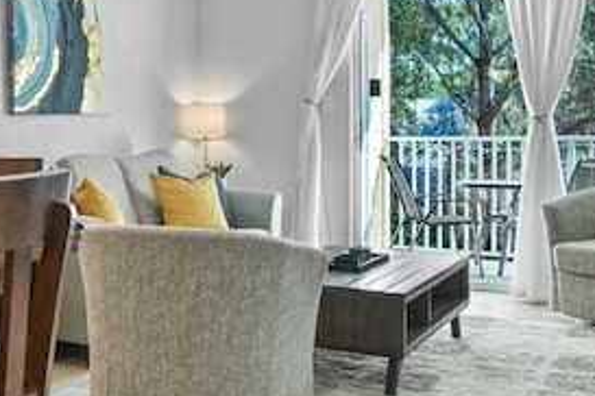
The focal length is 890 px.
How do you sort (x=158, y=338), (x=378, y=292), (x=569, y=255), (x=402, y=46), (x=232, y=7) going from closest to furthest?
(x=158, y=338) → (x=378, y=292) → (x=569, y=255) → (x=232, y=7) → (x=402, y=46)

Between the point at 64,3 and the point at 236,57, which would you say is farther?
the point at 236,57

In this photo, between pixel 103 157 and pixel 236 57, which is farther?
pixel 236 57

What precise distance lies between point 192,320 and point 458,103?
686 centimetres

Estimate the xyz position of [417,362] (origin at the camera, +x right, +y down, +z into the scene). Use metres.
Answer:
(0.52, 0.73, 4.23)

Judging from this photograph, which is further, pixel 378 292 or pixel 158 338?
pixel 378 292

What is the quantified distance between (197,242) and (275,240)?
0.79ft

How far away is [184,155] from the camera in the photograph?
6.71 metres

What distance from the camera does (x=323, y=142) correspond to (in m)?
6.58

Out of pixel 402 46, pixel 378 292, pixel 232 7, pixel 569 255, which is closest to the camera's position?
pixel 378 292

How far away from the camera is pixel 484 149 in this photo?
7942 millimetres

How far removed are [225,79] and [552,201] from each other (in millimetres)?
2614

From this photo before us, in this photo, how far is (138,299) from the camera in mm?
2843

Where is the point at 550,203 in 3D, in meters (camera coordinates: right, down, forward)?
(1.37, 0.02, 5.28)

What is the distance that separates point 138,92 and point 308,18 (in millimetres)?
1374

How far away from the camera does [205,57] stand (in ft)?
22.5

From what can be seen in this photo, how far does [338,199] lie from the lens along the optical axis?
657cm

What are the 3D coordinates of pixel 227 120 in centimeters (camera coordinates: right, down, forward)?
(-53, -59, 680)

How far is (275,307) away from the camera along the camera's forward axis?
285 cm

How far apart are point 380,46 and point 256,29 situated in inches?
36.1

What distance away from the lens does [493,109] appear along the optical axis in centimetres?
922

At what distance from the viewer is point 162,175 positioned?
5324 mm

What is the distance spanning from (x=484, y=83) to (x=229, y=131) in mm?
3438
